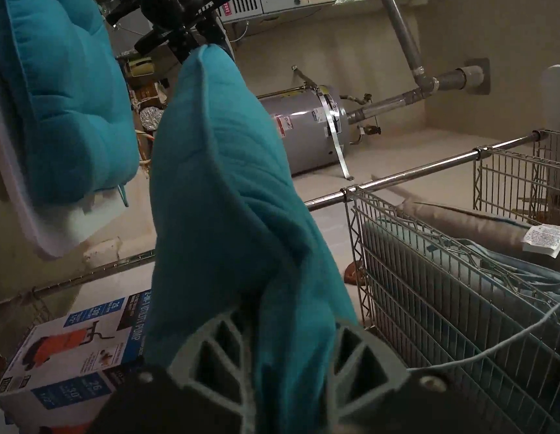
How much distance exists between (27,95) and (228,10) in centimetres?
178.4

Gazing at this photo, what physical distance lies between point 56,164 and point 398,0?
8.799ft

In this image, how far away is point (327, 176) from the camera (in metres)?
2.46

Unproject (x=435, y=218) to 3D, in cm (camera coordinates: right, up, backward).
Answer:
(30.9, 0.0, -60.5)

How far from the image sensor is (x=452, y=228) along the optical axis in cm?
56.2

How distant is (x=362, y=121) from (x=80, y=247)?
2.34 m

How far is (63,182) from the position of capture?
420 mm

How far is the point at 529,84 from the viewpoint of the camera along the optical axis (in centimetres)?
192.0

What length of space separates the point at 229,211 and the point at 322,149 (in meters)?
2.40

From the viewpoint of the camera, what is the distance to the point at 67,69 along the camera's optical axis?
425 millimetres

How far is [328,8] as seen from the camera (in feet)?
7.26

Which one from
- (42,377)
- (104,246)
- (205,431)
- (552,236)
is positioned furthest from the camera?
(104,246)

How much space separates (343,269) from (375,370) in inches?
49.48

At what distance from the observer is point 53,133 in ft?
1.32

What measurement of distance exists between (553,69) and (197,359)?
113.3 centimetres

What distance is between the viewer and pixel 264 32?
8.219 feet

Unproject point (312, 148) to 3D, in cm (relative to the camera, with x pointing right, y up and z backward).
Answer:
(25.0, 52.9, -239.9)

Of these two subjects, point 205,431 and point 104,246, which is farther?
point 104,246

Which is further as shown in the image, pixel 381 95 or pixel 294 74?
pixel 381 95

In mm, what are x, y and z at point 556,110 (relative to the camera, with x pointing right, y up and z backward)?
(796, 314, -774)

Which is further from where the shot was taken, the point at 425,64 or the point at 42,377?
the point at 425,64

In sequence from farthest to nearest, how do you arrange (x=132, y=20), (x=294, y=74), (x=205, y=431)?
(x=294, y=74) > (x=132, y=20) > (x=205, y=431)

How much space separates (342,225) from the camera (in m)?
1.74
